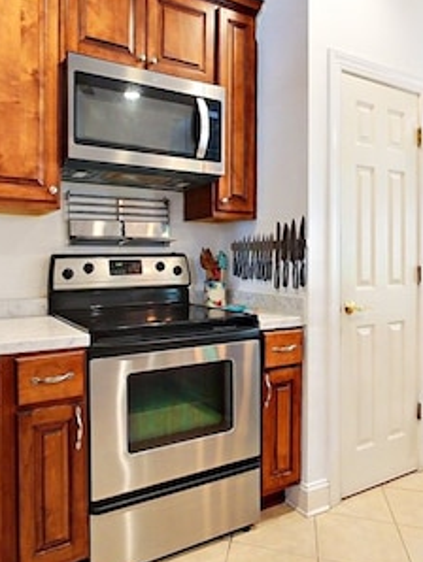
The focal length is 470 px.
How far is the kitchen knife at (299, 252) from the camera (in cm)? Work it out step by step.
Opposite edges: (298, 219), (298, 287)
True span parallel to the image plane ~ 30.5 cm
Span in pixels = 287 - 219 = 68 px
Distance from the camera = focal length * true span / span in pixels = 470 * 30.5 / 68 = 210.8 cm
